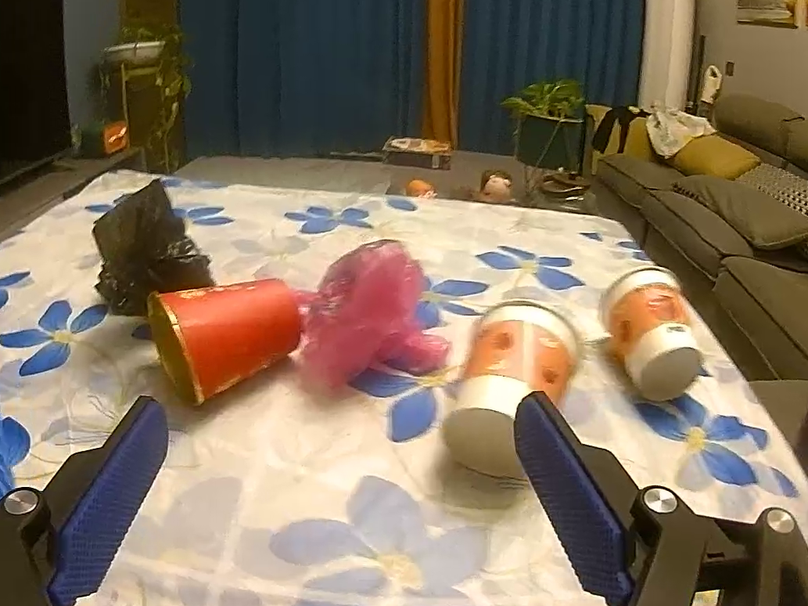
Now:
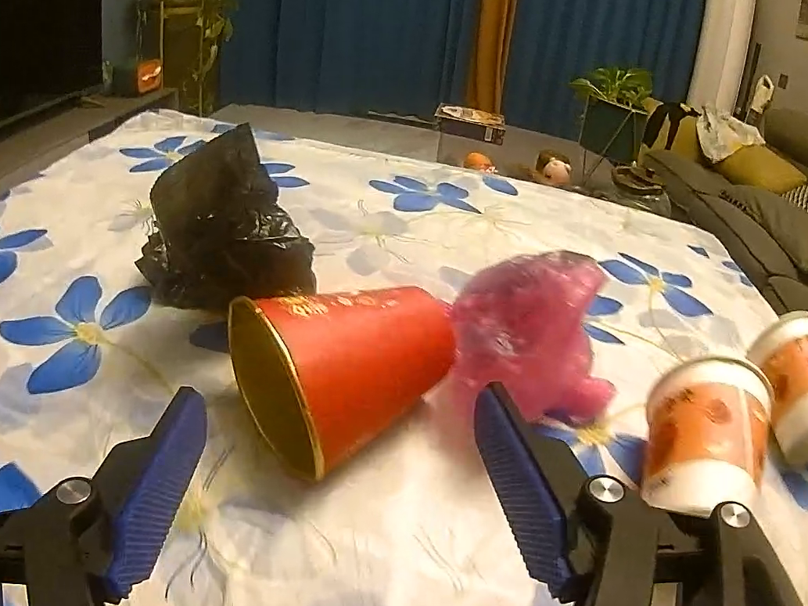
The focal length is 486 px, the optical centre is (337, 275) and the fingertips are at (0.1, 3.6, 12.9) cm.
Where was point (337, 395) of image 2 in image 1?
[211, 350]
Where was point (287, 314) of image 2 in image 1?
[178, 299]
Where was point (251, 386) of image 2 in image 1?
[165, 354]
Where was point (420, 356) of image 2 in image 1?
[275, 324]
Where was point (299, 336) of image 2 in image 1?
[185, 312]
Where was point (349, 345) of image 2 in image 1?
[220, 317]
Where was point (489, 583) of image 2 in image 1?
[320, 474]
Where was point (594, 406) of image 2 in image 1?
[429, 358]
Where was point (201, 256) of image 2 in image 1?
[133, 274]
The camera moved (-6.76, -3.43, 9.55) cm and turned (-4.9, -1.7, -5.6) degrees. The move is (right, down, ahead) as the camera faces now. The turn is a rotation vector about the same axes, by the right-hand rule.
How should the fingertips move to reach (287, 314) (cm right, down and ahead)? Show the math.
In image 1: (178, 299)
Lens distortion: too large to triangulate
Depth ≈ 18.5 cm
Right of the camera = (x − centre x) × depth / focal length = (287 − 337) × 18.5 / 486 = -1.9 cm
Down from the camera = (y − centre y) × depth / focal length = (314 − 275) × 18.5 / 486 = 1.5 cm
Offset = (right, down, depth) − fingertips = (-1.9, 1.5, 18.5) − (0.1, 3.6, 12.9) = (-2.0, -2.1, 5.6) cm
Between the fingers? no
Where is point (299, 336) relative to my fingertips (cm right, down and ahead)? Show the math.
In image 1: (185, 312)
Lens distortion: too large to triangulate
Depth ≈ 17.6 cm
Right of the camera = (x − centre x) × depth / focal length = (299 − 337) × 17.6 / 486 = -1.4 cm
Down from the camera = (y − centre y) × depth / focal length = (336 − 275) × 17.6 / 486 = 2.2 cm
Offset = (right, down, depth) − fingertips = (-1.4, 2.2, 17.6) − (0.1, 3.6, 12.9) = (-1.5, -1.4, 4.7) cm
Between the fingers? no
